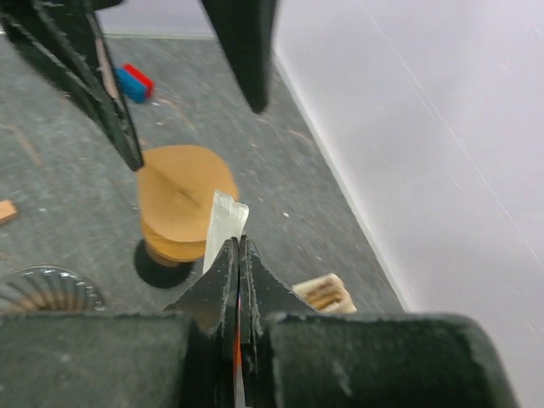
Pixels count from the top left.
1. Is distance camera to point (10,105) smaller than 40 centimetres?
no
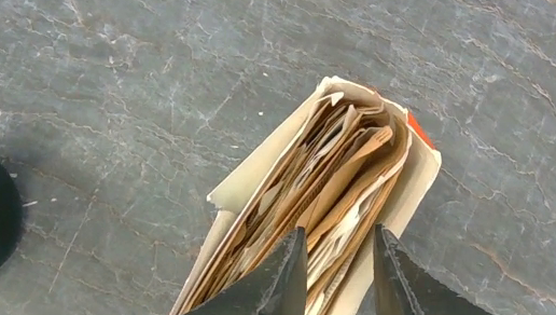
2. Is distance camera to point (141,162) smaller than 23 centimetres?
no
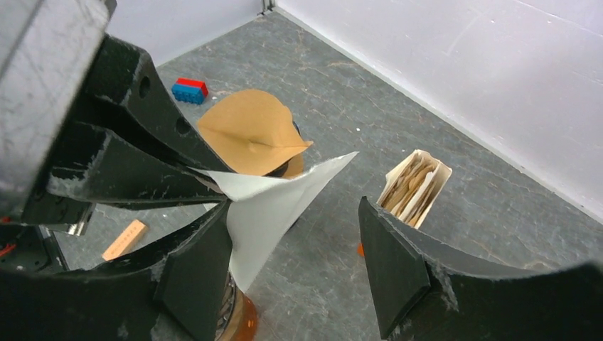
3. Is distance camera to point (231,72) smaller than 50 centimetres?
no
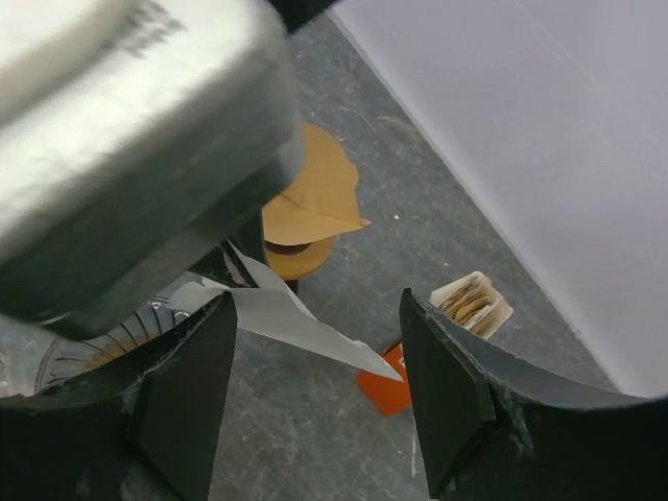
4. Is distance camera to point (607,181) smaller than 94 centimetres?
yes
